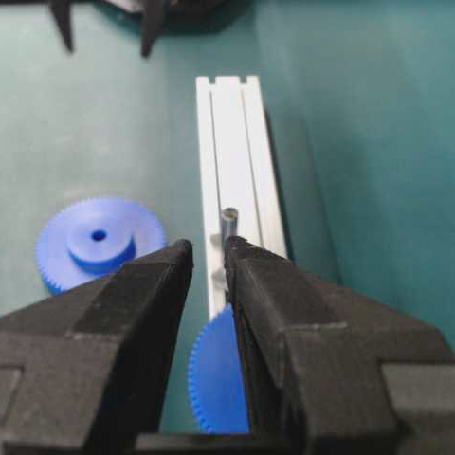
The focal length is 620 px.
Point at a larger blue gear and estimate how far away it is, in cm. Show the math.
Pixel: (100, 232)
Edge pixels: (37, 262), (152, 212)
Span in the image = sqrt((152 - 37)^2 + (262 - 212)^2) = 125 px
Actual span: about 9.7 cm
Distance = focal length * actual span / span in the image = 620 * 9.7 / 125 = 48.1 cm
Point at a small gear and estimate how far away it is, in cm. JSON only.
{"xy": [216, 391], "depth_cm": 35.6}
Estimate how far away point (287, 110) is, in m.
0.590
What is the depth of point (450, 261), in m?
0.479
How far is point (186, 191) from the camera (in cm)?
52.3
